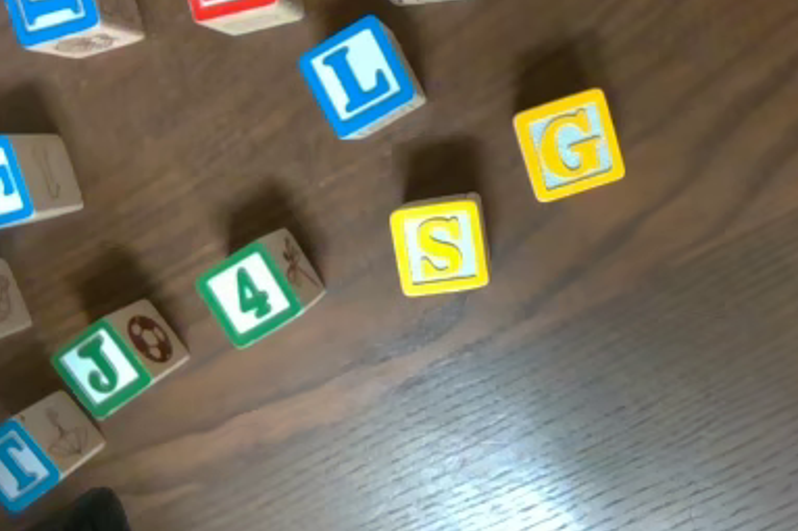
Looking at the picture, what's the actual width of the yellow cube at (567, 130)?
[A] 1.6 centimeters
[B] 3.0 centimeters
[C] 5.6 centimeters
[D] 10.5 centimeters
[B]

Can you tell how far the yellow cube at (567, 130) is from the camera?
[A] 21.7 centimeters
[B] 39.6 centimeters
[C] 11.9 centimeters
[A]

